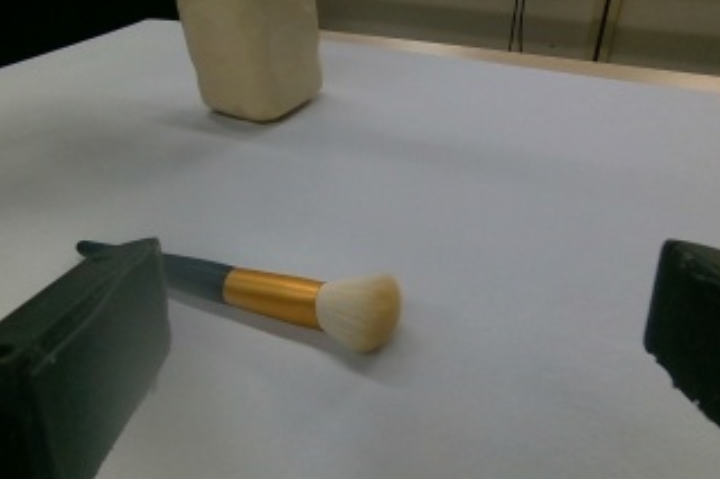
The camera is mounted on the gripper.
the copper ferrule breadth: 1.7 centimeters.
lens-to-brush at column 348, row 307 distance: 18.5 centimeters.
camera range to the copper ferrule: 20.4 centimeters.
